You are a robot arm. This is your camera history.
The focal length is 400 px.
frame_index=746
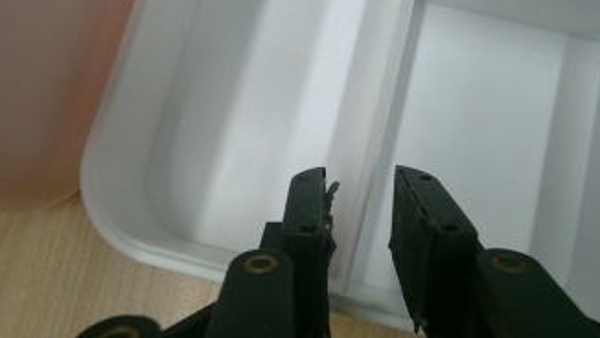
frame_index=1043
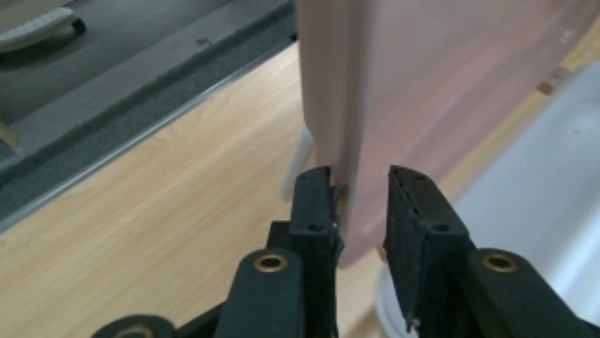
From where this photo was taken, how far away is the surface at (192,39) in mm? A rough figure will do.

1570 mm

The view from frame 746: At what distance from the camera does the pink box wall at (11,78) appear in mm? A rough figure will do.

95 mm

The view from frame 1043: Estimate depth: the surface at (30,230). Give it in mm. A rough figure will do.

372 mm

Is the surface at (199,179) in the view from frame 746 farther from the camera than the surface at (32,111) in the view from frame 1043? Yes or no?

no

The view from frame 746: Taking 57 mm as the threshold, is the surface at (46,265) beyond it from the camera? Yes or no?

yes

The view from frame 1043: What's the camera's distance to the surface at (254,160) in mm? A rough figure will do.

389 mm

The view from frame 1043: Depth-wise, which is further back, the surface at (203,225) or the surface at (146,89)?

the surface at (146,89)

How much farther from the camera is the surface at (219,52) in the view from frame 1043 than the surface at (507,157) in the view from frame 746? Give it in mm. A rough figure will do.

1365 mm

